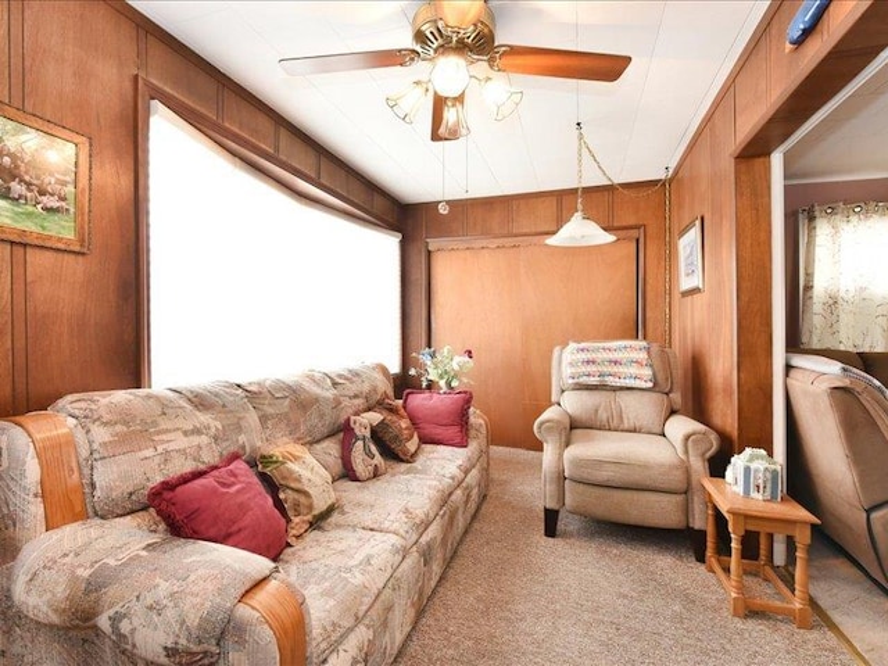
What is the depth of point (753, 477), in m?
1.856
